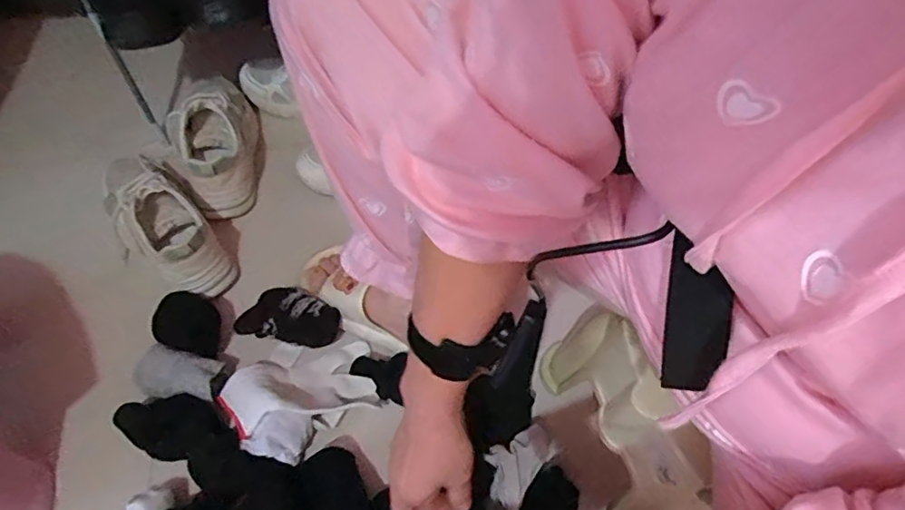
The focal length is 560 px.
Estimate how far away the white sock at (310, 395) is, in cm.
64.6
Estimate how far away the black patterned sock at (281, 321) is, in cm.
69.0
